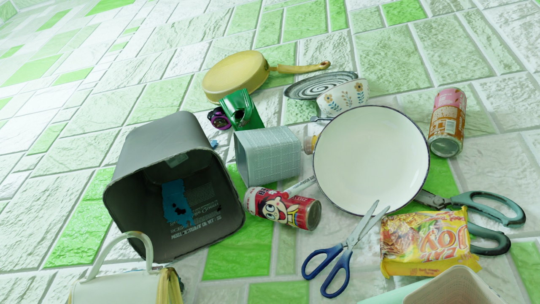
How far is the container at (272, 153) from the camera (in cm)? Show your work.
Endpoints: (235, 156), (301, 156)
True size ≈ 12.7 cm
Size in pixels = 301 - 235 = 66 px
Focal length ≈ 390 px
Depth = focal length * true size / size in pixels = 390 * 12.7 / 66 = 75.0 cm
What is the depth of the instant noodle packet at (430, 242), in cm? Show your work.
Endpoints: (380, 267), (478, 257)
True size ≈ 13.9 cm
Size in pixels = sqrt((478 - 380)^2 + (267 - 257)^2) = 99 px
Depth = focal length * true size / size in pixels = 390 * 13.9 / 99 = 54.8 cm
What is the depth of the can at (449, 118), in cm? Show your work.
Endpoints: (451, 87), (444, 158)
True size ≈ 13.1 cm
Size in pixels = sqrt((451 - 444)^2 + (158 - 87)^2) = 71 px
Depth = focal length * true size / size in pixels = 390 * 13.1 / 71 = 72.0 cm
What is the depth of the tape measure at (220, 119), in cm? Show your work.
Endpoints: (214, 108), (226, 129)
True size ≈ 5.9 cm
Size in pixels = sqrt((226 - 214)^2 + (129 - 108)^2) = 24 px
Depth = focal length * true size / size in pixels = 390 * 5.9 / 24 = 95.9 cm
